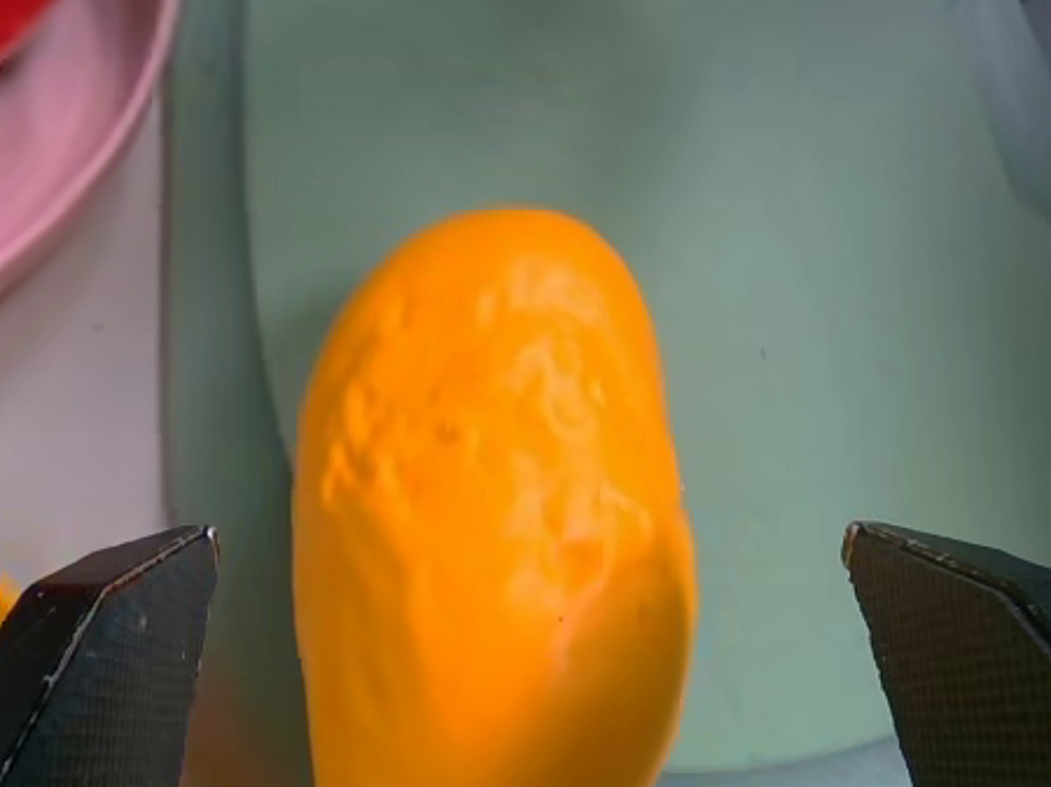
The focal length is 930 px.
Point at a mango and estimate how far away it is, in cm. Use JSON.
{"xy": [500, 589], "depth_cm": 10.7}
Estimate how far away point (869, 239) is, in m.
0.206
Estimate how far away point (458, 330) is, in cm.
12.1
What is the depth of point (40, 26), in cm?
20.3
